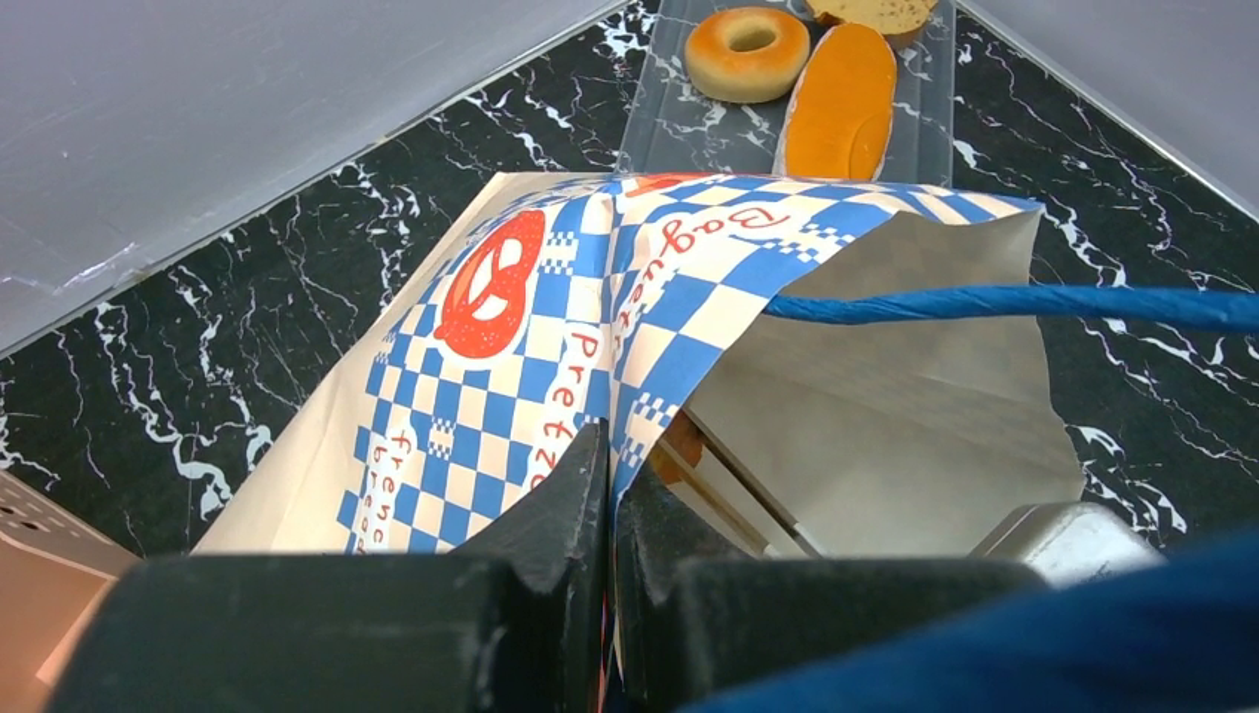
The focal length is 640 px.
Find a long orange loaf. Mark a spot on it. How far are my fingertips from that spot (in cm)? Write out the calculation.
Where the fingertips would meet: pixel (609, 444), depth: about 14.9 cm
Long orange loaf: pixel (836, 129), depth: about 44.7 cm
Forward = object depth - fingertip depth = 44.7 - 14.9 = 29.8 cm
Right of the fingertips: about 15.5 cm
Down from the fingertips: about -18.2 cm
Straight-line distance = sqrt(forward^2 + right^2 + down^2) = sqrt(29.8^2 + 15.5^2 + (-18.2)^2) = 38.2 cm
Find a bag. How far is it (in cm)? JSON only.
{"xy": [575, 312], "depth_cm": 15.4}
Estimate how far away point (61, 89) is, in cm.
40.2
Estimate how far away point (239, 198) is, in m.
0.515
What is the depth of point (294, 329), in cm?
47.1
